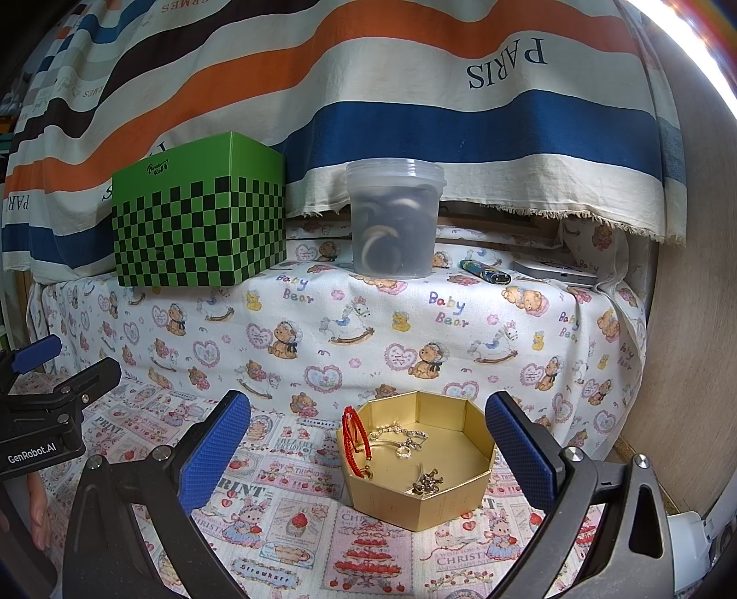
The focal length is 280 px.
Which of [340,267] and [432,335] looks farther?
[340,267]

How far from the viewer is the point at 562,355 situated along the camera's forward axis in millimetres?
236

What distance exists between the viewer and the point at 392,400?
0.249 metres

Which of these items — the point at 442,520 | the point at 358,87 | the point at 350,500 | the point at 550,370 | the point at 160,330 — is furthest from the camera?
the point at 160,330

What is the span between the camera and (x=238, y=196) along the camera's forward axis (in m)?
0.206

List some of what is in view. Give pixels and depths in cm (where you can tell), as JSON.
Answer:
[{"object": "green checkered box", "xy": [198, 230], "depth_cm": 20.3}, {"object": "red cord bracelet", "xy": [353, 433]}, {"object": "gold octagonal box", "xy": [461, 500], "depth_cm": 14.5}, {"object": "translucent tub", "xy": [394, 221], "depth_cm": 23.0}, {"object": "small bronze trinket", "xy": [426, 482], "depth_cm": 17.8}, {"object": "lighter", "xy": [483, 272], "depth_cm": 25.3}]

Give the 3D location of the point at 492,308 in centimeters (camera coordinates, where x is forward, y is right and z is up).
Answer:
(22.0, 10.3, 0.2)

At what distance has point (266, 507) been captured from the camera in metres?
0.159

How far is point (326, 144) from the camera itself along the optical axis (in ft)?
0.765

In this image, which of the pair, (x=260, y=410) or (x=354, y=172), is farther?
(x=260, y=410)

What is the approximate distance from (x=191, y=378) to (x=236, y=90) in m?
0.356

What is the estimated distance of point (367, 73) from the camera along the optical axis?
202 mm

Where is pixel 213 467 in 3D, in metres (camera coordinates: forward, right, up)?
(0.068, -0.048, -0.048)

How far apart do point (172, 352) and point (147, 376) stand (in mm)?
81

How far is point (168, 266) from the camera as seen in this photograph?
21.5 centimetres

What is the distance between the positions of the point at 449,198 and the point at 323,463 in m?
0.301

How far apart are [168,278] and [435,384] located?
27.4 centimetres

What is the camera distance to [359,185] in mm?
225
